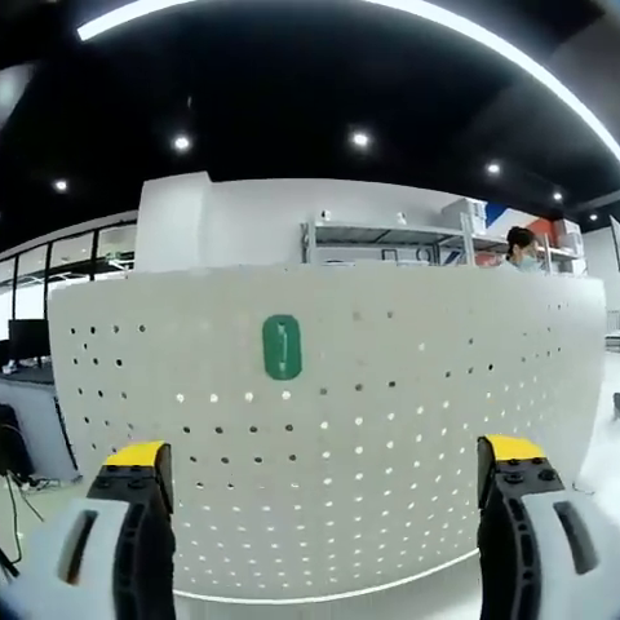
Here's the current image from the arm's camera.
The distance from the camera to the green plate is 18.3 cm.
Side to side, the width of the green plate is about 2.6 cm.
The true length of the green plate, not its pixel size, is 4.5 cm.
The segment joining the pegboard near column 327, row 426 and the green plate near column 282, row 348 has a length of 6.7 cm.
